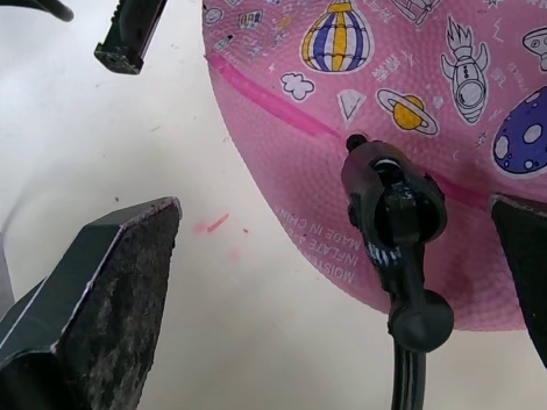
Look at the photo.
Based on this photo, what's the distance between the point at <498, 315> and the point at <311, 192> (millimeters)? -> 62
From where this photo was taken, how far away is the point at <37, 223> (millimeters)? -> 332
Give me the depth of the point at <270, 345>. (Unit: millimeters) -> 214
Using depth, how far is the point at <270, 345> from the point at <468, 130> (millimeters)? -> 139
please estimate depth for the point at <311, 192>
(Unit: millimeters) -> 140
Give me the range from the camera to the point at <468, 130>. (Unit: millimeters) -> 116
